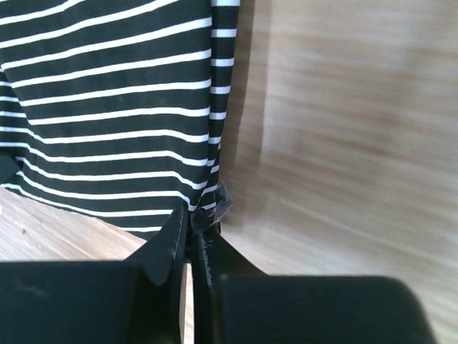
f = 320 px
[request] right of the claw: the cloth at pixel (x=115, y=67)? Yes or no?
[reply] no
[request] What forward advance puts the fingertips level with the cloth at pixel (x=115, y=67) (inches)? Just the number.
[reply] 2.2
